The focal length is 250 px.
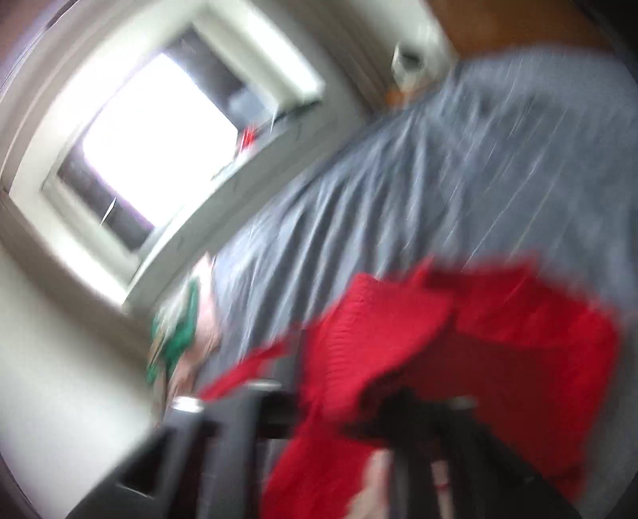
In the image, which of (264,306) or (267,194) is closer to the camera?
(264,306)

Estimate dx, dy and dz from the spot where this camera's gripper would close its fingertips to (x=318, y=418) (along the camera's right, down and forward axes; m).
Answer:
(-0.006, 0.128, 0.112)

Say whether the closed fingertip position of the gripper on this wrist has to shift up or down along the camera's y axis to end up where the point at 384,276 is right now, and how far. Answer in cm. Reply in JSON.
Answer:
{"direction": "up", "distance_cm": 3.1}

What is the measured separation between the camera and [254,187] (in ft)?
5.400

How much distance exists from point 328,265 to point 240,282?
0.784 ft

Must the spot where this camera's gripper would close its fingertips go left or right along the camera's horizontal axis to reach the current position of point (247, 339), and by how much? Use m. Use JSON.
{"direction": "left", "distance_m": 0.135}

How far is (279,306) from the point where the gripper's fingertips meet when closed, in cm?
29.3

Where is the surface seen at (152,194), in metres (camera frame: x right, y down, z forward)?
(-1.733, -0.794, 1.956)

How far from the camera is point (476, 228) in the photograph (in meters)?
0.291

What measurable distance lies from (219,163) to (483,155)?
229.7cm

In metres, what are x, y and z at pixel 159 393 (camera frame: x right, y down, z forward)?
(-0.410, 0.303, 0.457)

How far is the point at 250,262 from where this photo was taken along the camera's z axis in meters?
0.555

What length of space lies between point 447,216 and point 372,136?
0.502 m

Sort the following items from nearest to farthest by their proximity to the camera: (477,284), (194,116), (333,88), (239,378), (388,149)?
(477,284), (239,378), (388,149), (333,88), (194,116)

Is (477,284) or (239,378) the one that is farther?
(239,378)

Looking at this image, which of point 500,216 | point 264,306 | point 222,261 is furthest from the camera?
point 222,261

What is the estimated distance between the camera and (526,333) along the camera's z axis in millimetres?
173

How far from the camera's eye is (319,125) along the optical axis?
5.274 ft

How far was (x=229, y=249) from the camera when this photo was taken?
79.9 centimetres

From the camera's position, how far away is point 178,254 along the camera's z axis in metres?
1.610

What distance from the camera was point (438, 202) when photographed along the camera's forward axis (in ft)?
1.170

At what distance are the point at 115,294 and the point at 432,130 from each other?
7.937ft

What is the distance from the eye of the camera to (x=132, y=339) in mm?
1583

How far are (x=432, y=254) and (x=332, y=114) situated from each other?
69.22 inches

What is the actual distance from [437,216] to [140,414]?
2.181 metres

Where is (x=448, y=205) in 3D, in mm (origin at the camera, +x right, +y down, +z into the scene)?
(200, -106, 341)
